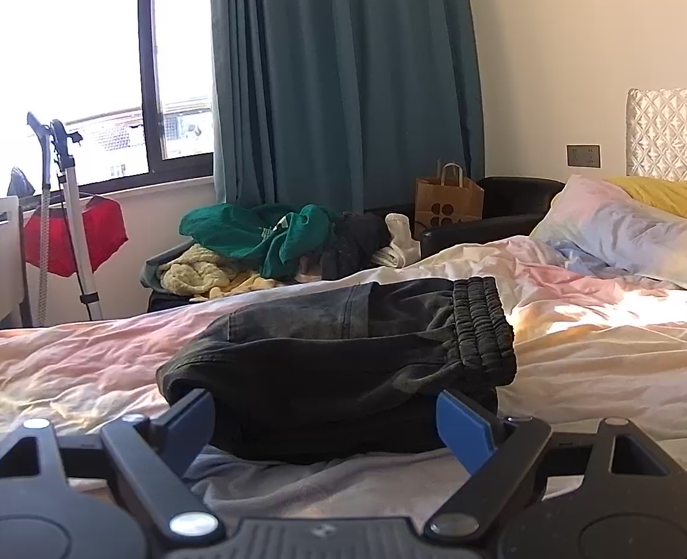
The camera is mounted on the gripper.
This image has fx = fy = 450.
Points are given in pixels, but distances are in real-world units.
What distance is there between pixel (259, 426) and pixel (471, 176)? Tell me briefly.
=> About 203.4cm, straight-line.
How far is it from pixel (85, 202) over to pixel (643, 466)? Tell me briefly.
=> It comes to 165.0cm.
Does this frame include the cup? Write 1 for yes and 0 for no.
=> 0
Find the trousers. Give the pixel, then the depth in centimetres. Answer unknown if you can't see it.
=> (343, 357), 39.2cm
